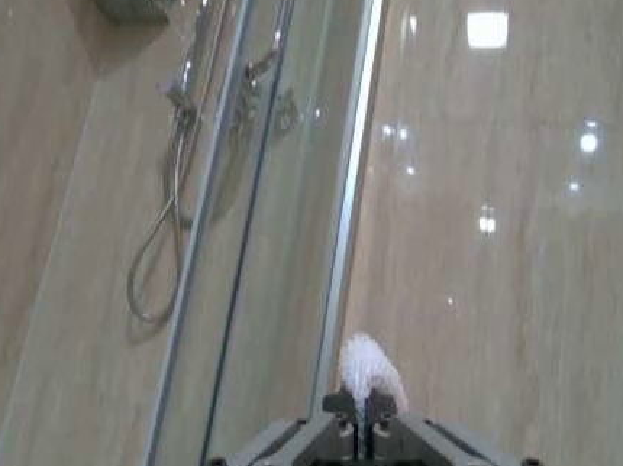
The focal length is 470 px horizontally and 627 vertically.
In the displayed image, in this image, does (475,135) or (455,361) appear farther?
(475,135)

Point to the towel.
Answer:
(368, 366)

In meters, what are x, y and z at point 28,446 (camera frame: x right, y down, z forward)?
(-0.710, 0.404, 1.196)

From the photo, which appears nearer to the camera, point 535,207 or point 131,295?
point 535,207

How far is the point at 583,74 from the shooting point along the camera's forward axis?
0.987 meters

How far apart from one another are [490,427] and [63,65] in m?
1.304

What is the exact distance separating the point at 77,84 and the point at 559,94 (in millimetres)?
1280

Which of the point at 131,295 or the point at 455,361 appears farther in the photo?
the point at 131,295

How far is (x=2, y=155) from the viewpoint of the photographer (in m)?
1.209

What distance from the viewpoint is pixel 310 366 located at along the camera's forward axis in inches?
39.12

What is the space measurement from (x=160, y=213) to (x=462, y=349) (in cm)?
80.5

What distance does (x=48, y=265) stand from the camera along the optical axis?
4.360ft

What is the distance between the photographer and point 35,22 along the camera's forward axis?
1.274 metres

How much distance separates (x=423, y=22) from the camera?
114.5cm

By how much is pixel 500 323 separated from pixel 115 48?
1250 millimetres

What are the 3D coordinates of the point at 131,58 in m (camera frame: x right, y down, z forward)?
(-0.535, -0.390, 1.439)

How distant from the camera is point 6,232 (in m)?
1.229

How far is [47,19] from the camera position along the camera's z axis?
1.303 m
